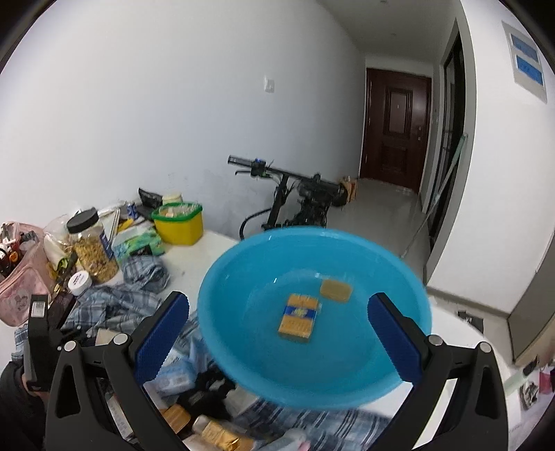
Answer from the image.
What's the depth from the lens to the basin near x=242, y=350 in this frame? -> 11.0 in.
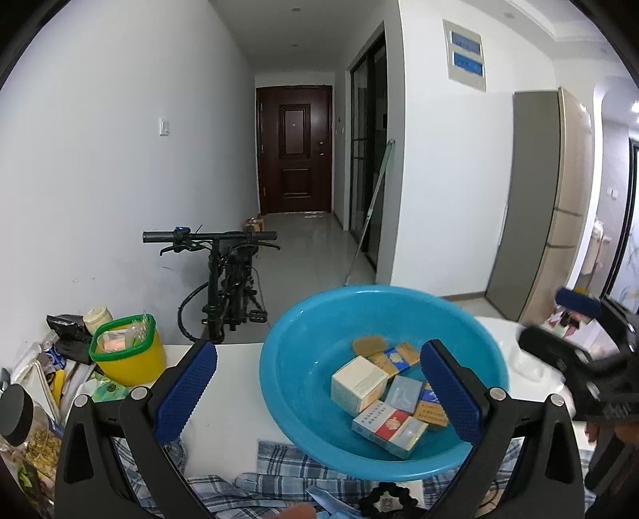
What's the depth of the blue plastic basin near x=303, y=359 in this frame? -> 14.3 in.
